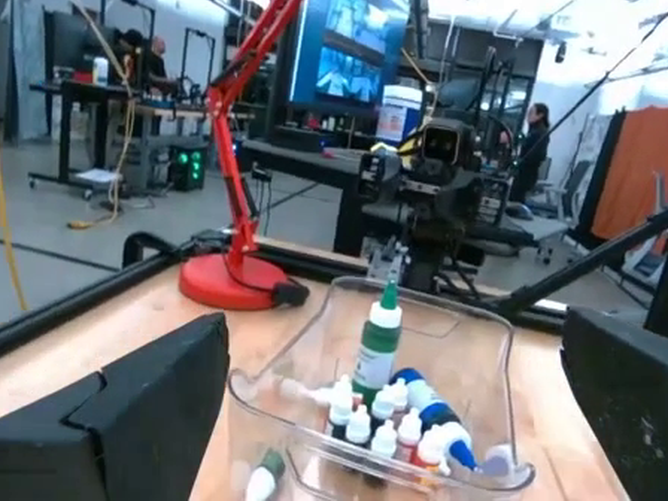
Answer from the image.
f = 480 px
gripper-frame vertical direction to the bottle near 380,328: down
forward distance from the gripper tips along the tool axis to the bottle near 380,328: 10in
